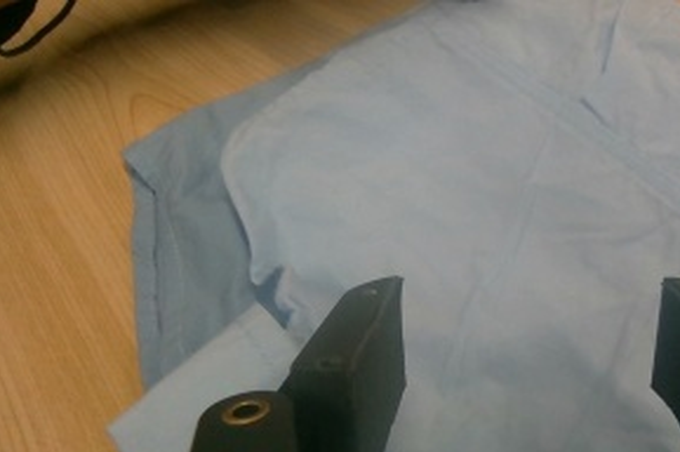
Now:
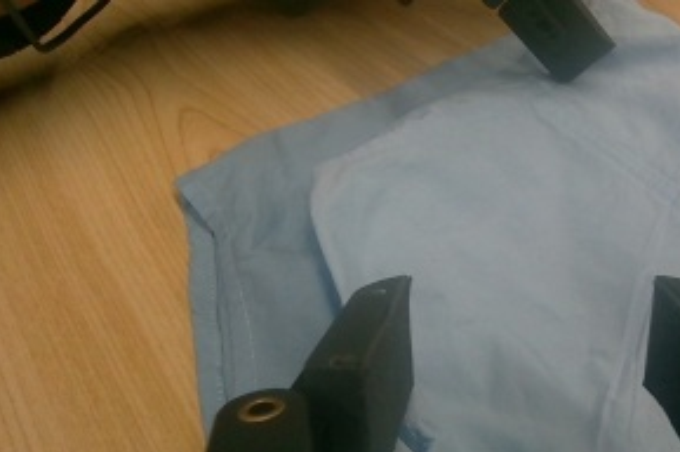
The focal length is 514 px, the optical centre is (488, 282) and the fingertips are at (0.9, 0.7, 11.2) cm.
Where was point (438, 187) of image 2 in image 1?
[342, 130]
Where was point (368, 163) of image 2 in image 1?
[271, 115]
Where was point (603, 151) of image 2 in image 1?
[498, 78]
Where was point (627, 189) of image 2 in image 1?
[517, 108]
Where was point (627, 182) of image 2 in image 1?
[517, 102]
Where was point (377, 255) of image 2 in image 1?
[283, 192]
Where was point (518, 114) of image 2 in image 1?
[419, 41]
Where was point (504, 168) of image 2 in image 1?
[405, 105]
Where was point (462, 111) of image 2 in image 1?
[361, 51]
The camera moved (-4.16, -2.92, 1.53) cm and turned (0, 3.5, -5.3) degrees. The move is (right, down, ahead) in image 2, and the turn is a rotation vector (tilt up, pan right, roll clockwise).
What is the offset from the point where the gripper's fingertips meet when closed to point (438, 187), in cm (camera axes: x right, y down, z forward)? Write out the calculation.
Match in image 1: (342, 130)
Lens distortion: small
Without the rotation = (342, 130) rotated by (0, -3.5, 5.3) degrees = (323, 113)
Parallax in x = 323 - 438 = -115 px
Pixels from centre = 323 - 488 = -165 px
Depth = (focal length * move right - pixels from centre * move ahead) / parallax = (514 * (-4.16) - (-165) * 1.53) / (-115) = (-2138.24 - (-252.45)) / (-115) = -1885.79 / (-115) = 16.4 cm
Right of the camera = (x - centre x) * depth / focal length = (438 - 488) * 16.4 / 514 = -1.6 cm
Down from the camera = (y - centre y) * depth / focal length = (187 - 282) * 16.4 / 514 = -3.0 cm
From the fingertips = (right, down, depth) - fingertips = (-1.6, -3.0, 16.4) - (0.9, 0.7, 11.2) = (-2.5, -3.7, 5.2) cm
Between the fingers? no
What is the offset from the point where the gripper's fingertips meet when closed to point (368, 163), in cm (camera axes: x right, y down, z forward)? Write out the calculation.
Match in image 1: (271, 115)
Lens distortion: small
Without the rotation = (271, 115) rotated by (0, -3.5, 5.3) degrees = (250, 89)
Parallax in x = 250 - 368 = -118 px
Pixels from centre = 250 - 488 = -238 px
Depth = (focal length * move right - pixels from centre * move ahead) / parallax = (514 * (-4.16) - (-238) * 1.53) / (-118) = (-2138.24 - (-364.14)) / (-118) = -1774.1 / (-118) = 15.0 cm
Right of the camera = (x - centre x) * depth / focal length = (368 - 488) * 15.0 / 514 = -3.5 cm
Down from the camera = (y - centre y) * depth / focal length = (163 - 282) * 15.0 / 514 = -3.5 cm
From the fingertips = (right, down, depth) - fingertips = (-3.5, -3.5, 15.0) - (0.9, 0.7, 11.2) = (-4.4, -4.2, 3.8) cm
Between the fingers? no
